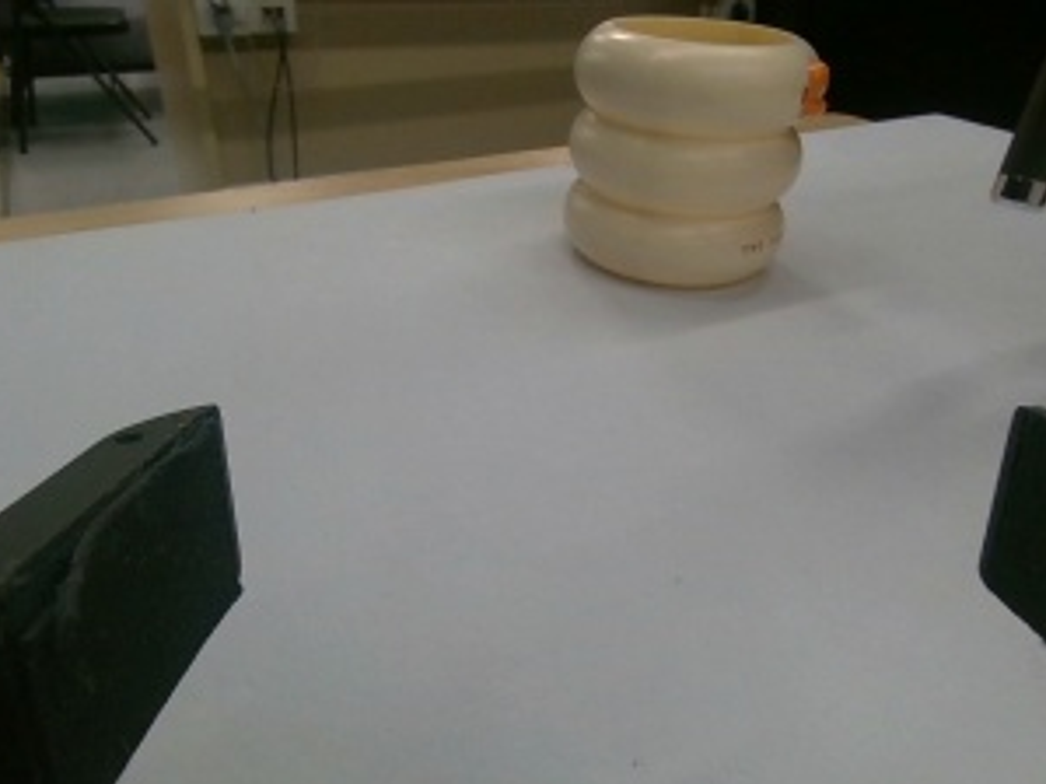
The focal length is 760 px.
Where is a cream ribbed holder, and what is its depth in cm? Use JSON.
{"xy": [701, 85], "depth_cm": 28.7}
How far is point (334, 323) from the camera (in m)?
0.299
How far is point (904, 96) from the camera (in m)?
1.025
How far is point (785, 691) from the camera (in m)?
0.170
